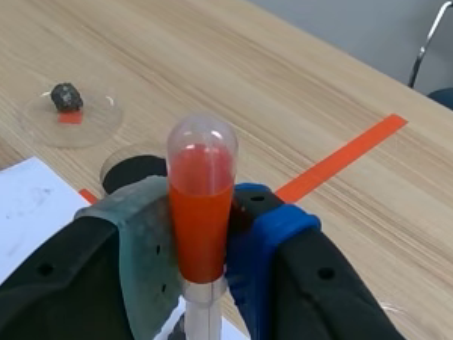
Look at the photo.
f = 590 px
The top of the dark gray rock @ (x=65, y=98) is 0.020 meters above the work surface.
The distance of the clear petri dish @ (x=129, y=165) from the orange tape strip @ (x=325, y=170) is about 0.178 meters.
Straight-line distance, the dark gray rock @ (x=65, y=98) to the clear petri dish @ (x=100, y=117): 0.035 meters.
